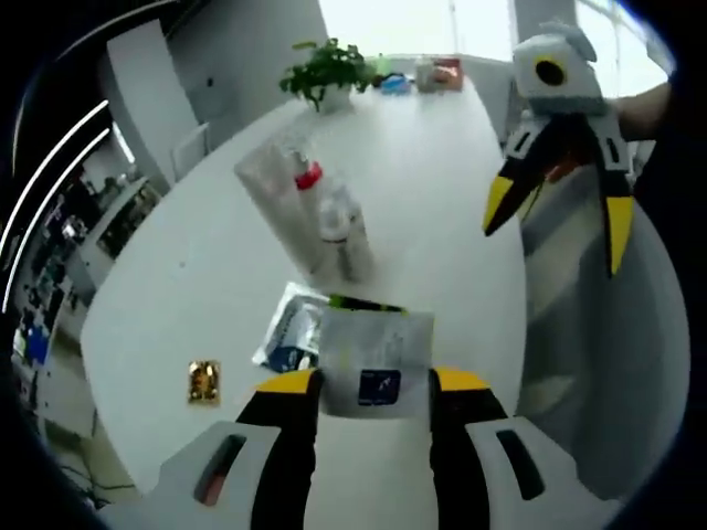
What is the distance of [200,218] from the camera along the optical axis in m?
0.496

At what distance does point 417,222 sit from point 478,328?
181mm

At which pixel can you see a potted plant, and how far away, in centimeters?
(324, 71), 64.2 centimeters

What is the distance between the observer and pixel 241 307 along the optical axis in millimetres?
307

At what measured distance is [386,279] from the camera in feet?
0.960

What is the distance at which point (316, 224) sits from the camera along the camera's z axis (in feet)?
0.834

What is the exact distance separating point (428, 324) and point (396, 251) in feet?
0.659

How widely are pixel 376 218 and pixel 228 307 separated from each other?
0.881 ft

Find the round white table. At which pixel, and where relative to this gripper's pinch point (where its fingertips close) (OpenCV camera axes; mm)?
(198, 276), offset (-299, -26, 242)

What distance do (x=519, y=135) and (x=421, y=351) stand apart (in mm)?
204

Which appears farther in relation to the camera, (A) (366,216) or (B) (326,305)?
(A) (366,216)

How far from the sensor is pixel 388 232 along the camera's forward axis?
341 mm

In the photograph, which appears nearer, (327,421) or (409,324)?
(409,324)

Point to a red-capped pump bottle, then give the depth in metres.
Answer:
(310, 177), 0.236 metres

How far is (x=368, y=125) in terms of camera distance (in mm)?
637

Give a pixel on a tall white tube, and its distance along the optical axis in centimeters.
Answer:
[274, 198], 19.6 centimeters

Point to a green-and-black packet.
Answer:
(362, 305)

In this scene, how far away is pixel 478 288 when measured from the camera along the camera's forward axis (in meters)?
0.259

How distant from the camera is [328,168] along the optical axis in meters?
0.495

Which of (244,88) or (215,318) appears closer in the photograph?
(215,318)

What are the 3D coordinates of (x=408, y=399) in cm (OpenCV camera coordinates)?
(2.7, 7.4, 11.2)

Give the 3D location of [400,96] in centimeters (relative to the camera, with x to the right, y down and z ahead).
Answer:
(18.5, -74.3, 84.1)

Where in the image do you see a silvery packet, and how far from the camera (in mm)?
(288, 334), 267 mm
